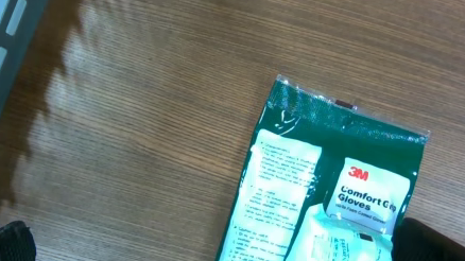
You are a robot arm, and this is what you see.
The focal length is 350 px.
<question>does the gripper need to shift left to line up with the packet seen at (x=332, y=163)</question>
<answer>no</answer>
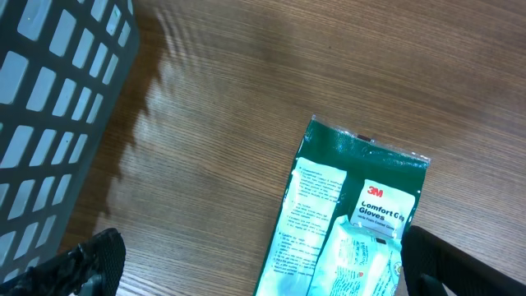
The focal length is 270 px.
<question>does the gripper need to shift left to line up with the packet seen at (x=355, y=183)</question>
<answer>no</answer>
